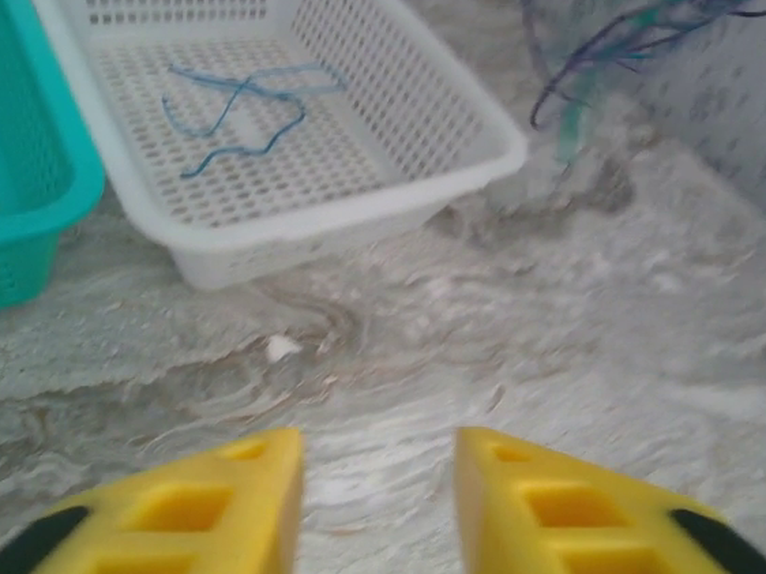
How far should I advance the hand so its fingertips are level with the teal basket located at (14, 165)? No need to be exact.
265 millimeters.
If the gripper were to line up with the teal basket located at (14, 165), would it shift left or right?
Left.
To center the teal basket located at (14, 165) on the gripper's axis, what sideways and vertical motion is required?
236 millimeters left and 24 millimeters down.
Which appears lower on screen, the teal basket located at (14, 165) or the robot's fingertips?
The robot's fingertips.
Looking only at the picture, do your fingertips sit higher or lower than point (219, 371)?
Lower.
